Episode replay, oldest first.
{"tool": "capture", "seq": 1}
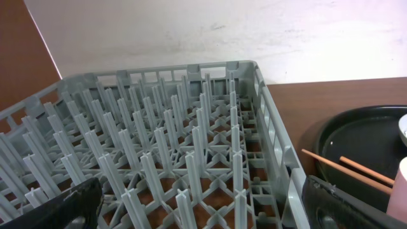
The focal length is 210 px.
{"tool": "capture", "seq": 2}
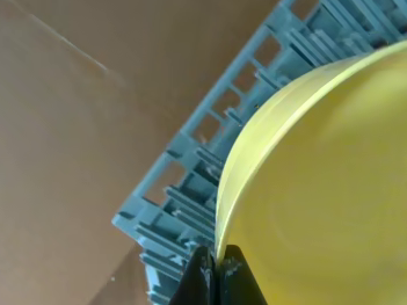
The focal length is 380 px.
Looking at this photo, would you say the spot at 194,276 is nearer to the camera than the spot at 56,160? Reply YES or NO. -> YES
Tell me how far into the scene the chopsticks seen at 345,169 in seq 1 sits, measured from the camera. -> 0.276m from the camera.
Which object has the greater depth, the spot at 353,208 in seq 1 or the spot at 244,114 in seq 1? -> The spot at 244,114 in seq 1 is further.
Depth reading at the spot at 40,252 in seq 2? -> Estimated at 0.594m.
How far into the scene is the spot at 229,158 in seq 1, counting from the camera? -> I'd say 0.334m.
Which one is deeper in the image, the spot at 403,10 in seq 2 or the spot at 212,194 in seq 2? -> I think the spot at 212,194 in seq 2.
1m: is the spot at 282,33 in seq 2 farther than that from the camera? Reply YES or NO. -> NO
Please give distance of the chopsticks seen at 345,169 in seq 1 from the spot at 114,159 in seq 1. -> Straight line: 0.360m.
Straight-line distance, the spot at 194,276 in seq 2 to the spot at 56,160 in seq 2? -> The distance is about 0.522m.
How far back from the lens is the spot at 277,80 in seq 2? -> Maybe 0.446m.
